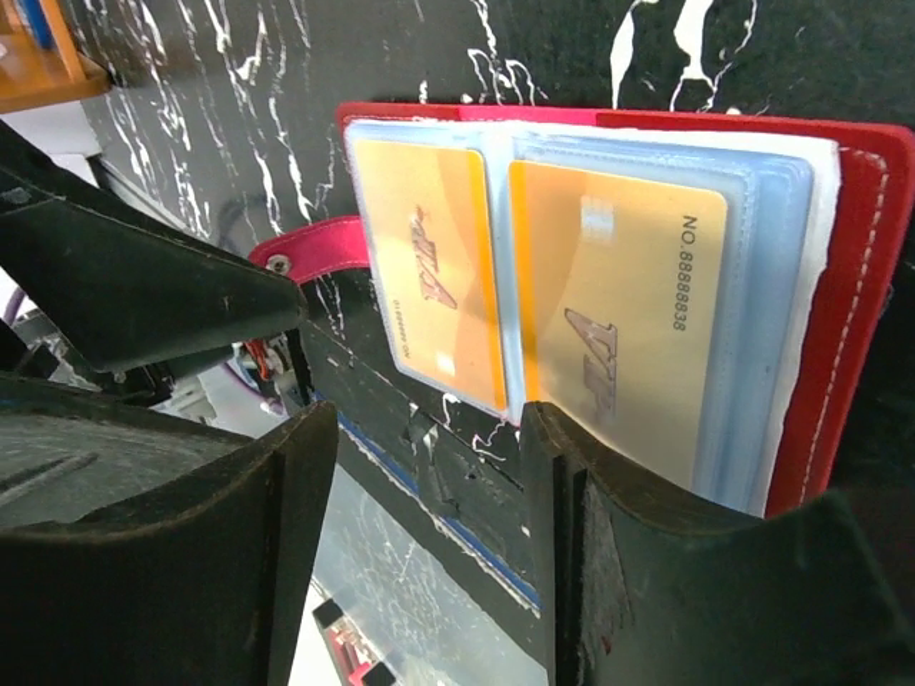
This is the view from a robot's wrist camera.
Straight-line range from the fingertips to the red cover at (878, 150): 107 millimetres.
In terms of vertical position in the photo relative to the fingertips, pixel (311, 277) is further up.
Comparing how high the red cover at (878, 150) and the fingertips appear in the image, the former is higher.
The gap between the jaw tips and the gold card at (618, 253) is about 63 millimetres.
